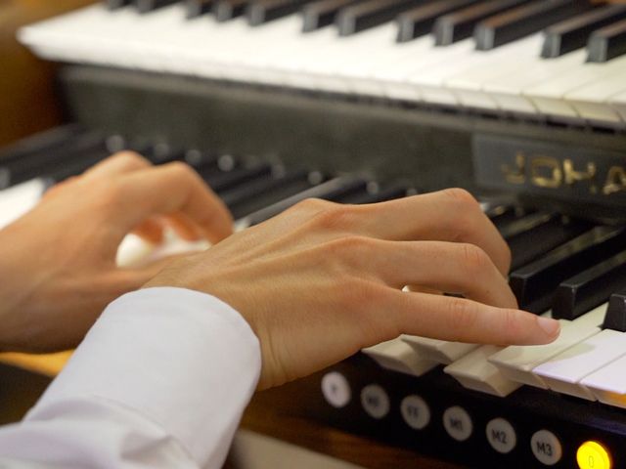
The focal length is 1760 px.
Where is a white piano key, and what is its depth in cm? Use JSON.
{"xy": [466, 63], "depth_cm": 90.1}
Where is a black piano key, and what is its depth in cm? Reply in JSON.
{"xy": [298, 197], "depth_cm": 97.4}
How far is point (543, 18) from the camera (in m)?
0.952
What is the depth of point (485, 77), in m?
0.870
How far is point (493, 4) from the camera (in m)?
0.977
